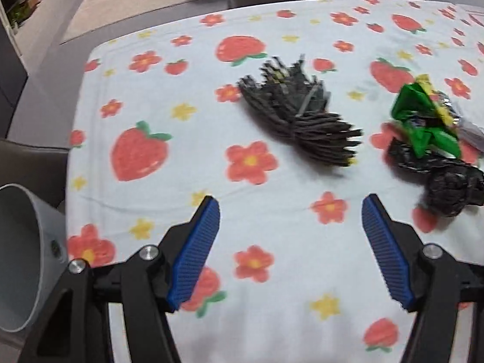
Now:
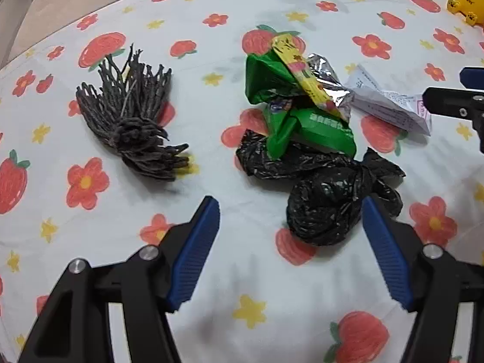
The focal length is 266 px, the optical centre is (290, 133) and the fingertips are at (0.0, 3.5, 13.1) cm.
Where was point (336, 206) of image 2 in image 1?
[459, 190]
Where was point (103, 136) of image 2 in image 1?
[280, 124]
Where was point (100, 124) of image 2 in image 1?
[276, 113]
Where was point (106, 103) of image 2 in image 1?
[281, 97]
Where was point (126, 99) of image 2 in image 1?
[308, 97]
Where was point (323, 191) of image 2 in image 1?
[452, 179]
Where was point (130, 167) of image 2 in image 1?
[304, 152]
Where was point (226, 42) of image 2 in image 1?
[357, 67]
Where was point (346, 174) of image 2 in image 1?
[463, 171]
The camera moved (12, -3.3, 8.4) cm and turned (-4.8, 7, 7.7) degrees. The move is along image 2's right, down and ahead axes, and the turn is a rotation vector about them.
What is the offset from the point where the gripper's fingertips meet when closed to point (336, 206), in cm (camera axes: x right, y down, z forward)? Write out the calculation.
Same point in image 1: (459, 190)
Lens distortion: too large to triangulate
Estimated depth ≈ 16.9 cm
Right of the camera ≈ 3.0 cm
Down from the camera ≈ 4.8 cm
From the fingertips = (right, down, depth) − fingertips = (3.0, 4.8, 16.9) − (0.0, 3.5, 13.1) = (3.0, 1.3, 3.8) cm
If I closed now, would that point be between the fingertips? no
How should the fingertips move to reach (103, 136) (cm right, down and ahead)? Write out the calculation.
Same point in image 1: (280, 124)
Lens distortion: too large to triangulate
Estimated depth ≈ 19.9 cm
Right of the camera ≈ -17.1 cm
Down from the camera ≈ 0.3 cm
From the fingertips = (right, down, depth) − fingertips = (-17.1, 0.3, 19.9) − (0.0, 3.5, 13.1) = (-17.1, -3.2, 6.8) cm
If I closed now, would that point be between the fingertips? no
